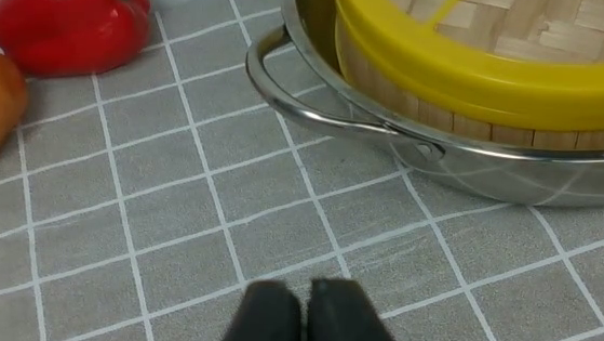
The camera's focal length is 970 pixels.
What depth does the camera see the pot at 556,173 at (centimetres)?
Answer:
41.7 cm.
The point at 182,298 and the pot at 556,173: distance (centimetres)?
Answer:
17.7 cm.
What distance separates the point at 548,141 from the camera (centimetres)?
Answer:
42.6 cm.
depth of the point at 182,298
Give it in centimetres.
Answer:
45.4 cm.
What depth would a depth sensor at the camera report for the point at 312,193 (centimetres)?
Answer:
48.7 cm.
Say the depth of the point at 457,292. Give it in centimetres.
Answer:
43.7 cm.
